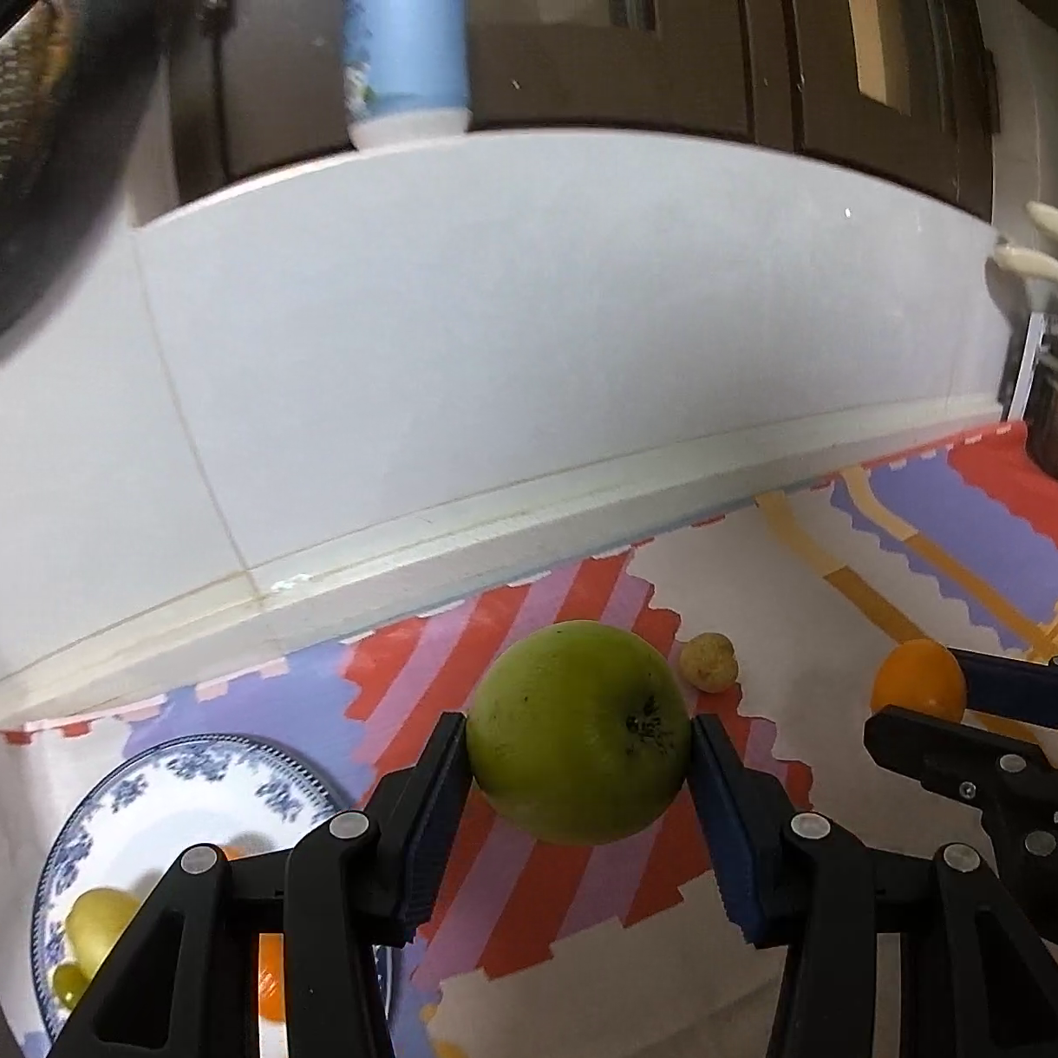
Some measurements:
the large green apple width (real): 5 centimeters
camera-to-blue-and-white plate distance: 20 centimeters
